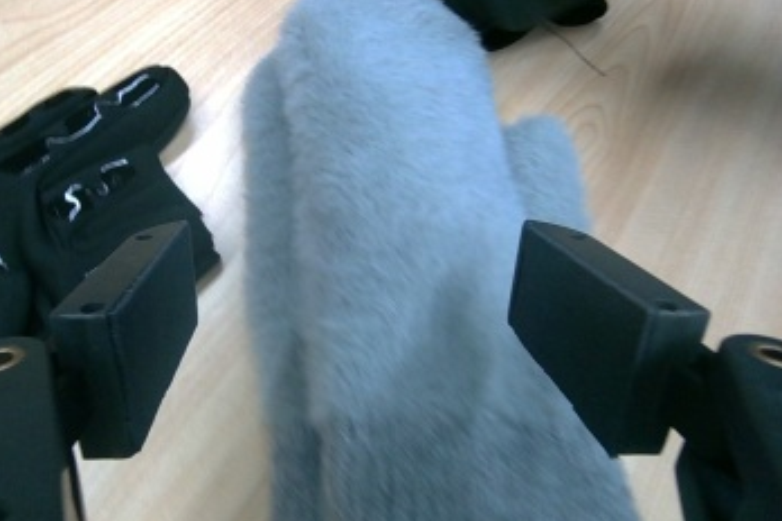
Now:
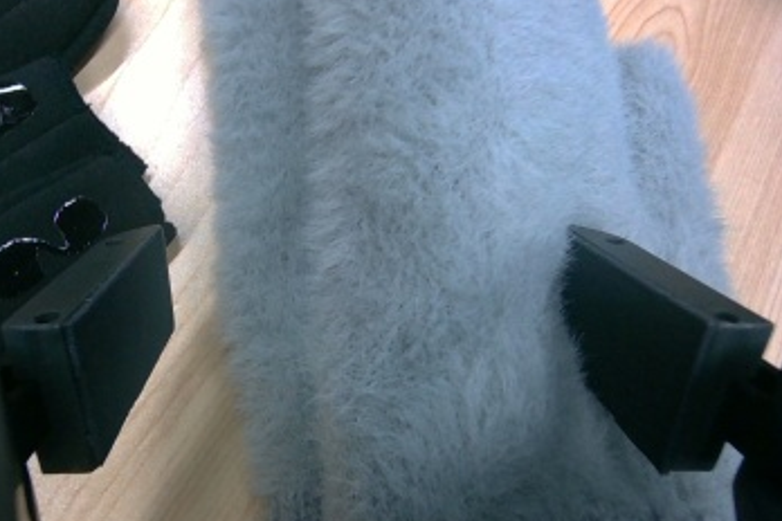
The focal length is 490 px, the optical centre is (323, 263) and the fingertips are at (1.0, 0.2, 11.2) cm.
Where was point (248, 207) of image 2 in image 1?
[266, 238]
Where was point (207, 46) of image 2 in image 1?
[245, 137]
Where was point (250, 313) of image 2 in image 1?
[264, 304]
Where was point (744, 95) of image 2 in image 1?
[653, 169]
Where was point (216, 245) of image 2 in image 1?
[246, 264]
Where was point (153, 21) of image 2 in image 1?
[210, 120]
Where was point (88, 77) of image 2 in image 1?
[168, 156]
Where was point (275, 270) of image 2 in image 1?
[282, 277]
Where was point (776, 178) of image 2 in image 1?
[679, 230]
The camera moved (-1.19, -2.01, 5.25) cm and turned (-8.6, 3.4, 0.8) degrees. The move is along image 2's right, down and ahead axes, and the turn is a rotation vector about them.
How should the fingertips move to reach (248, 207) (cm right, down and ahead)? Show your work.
In image 1: (266, 238)
Lens distortion: small
Corrected for the turn = (266, 238) rotated by (8.6, -3.4, -0.8) degrees = (234, 164)
Parallax in y = 164 - 207 = -43 px
Pixels from centre = 164 - 263 = -99 px
Depth = (focal length × move down - pixels from centre × move ahead) / parallax = (490 × (-2.01) - (-99) × 5.25) / (-43) = (-984.9 - (-519.75)) / (-43) = -465.15 / (-43) = 10.8 cm
Right of the camera = (x - centre x) × depth / focal length = (248 - 323) × 10.8 / 490 = -1.7 cm
Down from the camera = (y - centre y) × depth / focal length = (207 - 263) × 10.8 / 490 = -1.2 cm
From the fingertips = (right, down, depth) - fingertips = (-1.7, -1.2, 10.8) - (1.0, 0.2, 11.2) = (-2.7, -1.4, -0.4) cm
Is that point where the fingertips would close? maybe
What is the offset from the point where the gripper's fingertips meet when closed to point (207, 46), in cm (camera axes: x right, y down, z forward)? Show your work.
In image 1: (245, 137)
Lens distortion: small
Corrected for the turn = (245, 137) rotated by (8.6, -3.4, -0.8) degrees = (207, 54)
Parallax in y = 54 - 46 = 8 px, too small to triangulate
Depth by eye ≈ 13.9 cm
Right of the camera = (x - centre x) × depth / focal length = (207 - 323) × 13.9 / 490 = -3.3 cm
Down from the camera = (y - centre y) × depth / focal length = (46 - 263) × 13.9 / 490 = -6.2 cm
From the fingertips = (right, down, depth) - fingertips = (-3.3, -6.2, 13.9) - (1.0, 0.2, 11.2) = (-4.3, -6.4, 2.7) cm
Is that point where the fingertips would close? no
